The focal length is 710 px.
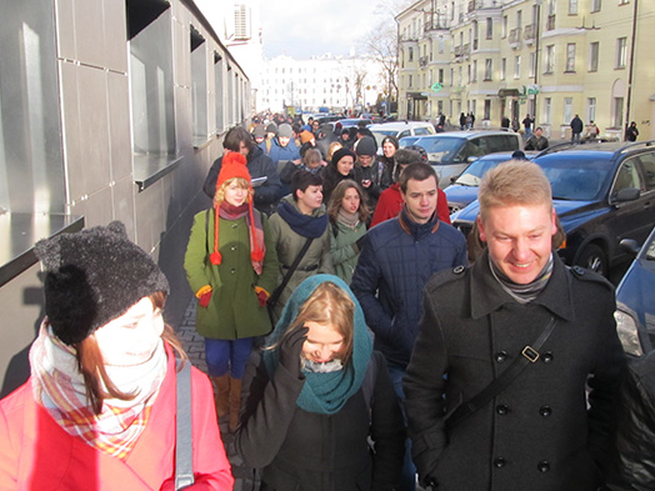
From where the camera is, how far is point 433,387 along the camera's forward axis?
256 cm

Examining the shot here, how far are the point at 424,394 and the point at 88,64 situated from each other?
284cm

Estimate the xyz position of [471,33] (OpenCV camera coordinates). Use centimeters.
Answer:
(1321, -1946, 6556)

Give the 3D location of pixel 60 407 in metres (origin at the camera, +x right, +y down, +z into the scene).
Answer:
(-0.70, 0.43, 1.86)

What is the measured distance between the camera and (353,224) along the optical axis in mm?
5579

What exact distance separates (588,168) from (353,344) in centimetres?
767

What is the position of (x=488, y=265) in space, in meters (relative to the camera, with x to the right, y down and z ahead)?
(0.55, 0.07, 2.44)

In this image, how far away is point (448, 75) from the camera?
75.5 m

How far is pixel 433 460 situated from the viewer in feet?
8.29

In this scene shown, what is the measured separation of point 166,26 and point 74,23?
14.3 ft

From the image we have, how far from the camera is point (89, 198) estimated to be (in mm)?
4063

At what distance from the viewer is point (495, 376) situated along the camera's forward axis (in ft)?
7.84

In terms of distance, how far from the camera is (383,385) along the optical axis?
9.39ft

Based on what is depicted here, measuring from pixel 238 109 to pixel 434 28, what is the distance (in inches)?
2141

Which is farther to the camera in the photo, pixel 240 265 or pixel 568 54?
pixel 568 54

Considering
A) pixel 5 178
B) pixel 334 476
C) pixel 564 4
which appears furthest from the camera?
pixel 564 4

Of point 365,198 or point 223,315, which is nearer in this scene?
point 223,315

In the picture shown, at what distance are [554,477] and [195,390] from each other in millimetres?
1245

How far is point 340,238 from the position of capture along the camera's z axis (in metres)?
5.43

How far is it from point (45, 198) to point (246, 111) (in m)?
35.4

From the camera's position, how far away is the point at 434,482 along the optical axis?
2.57 m

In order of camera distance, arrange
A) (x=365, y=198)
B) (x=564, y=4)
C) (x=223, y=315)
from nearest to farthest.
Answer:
(x=223, y=315) < (x=365, y=198) < (x=564, y=4)

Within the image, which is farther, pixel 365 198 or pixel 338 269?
pixel 365 198
